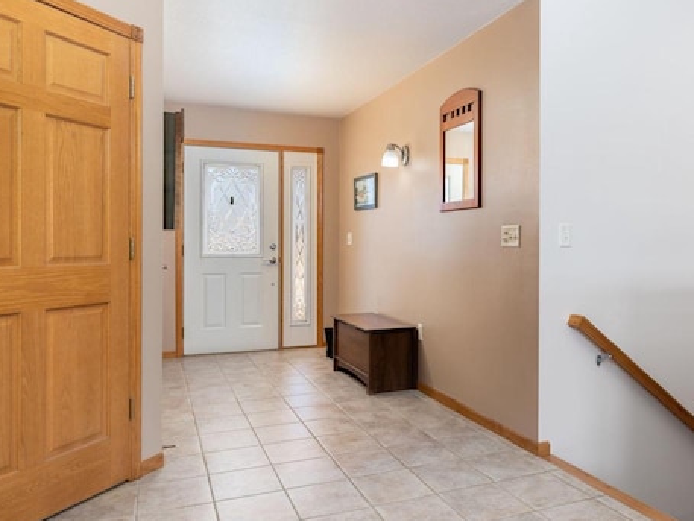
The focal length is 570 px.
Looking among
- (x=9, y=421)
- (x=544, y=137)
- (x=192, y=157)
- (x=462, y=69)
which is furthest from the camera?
(x=192, y=157)

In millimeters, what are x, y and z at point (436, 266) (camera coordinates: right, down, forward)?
(638, 42, 4025)

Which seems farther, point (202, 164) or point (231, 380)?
point (202, 164)

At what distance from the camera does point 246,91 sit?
507cm

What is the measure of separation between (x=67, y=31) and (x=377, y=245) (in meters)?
3.10

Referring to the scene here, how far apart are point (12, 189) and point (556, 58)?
254 cm

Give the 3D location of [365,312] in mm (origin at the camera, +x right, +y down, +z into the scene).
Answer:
(175, 473, 5291)

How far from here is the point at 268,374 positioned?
4.86m

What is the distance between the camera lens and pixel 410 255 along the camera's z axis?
14.5 ft

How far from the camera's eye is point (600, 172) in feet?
9.90

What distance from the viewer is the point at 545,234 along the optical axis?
290 centimetres

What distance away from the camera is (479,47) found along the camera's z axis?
3.43 metres

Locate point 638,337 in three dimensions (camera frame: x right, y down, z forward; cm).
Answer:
(168, 45, 317)

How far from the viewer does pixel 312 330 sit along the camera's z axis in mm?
6043

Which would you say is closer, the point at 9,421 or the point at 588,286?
the point at 9,421

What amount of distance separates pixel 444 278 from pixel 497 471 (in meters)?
1.49

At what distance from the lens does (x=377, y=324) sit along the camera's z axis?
14.6 ft

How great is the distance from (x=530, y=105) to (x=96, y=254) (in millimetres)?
2205

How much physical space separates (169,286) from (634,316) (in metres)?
4.13

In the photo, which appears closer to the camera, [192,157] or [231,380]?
[231,380]

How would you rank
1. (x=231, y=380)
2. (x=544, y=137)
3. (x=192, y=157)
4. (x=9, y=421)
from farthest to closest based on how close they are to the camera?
(x=192, y=157), (x=231, y=380), (x=544, y=137), (x=9, y=421)

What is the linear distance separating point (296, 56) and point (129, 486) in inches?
112

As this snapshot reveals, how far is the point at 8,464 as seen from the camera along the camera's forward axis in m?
2.24
